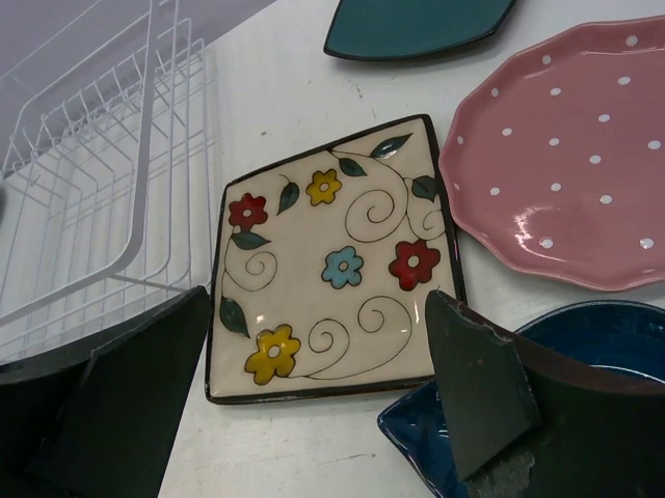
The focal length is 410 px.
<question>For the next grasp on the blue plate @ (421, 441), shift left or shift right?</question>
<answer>right</answer>
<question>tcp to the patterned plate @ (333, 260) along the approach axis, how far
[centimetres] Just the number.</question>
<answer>12.1</answer>
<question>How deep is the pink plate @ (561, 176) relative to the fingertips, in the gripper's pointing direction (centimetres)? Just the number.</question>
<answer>12.8</answer>
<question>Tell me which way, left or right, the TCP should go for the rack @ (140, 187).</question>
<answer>left</answer>
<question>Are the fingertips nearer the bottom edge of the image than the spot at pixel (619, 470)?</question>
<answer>no</answer>
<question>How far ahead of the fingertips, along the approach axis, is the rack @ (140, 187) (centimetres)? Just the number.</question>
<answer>15.4</answer>
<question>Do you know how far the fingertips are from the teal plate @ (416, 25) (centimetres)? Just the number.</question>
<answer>33.0</answer>
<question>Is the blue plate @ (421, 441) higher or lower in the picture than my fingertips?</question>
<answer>lower</answer>
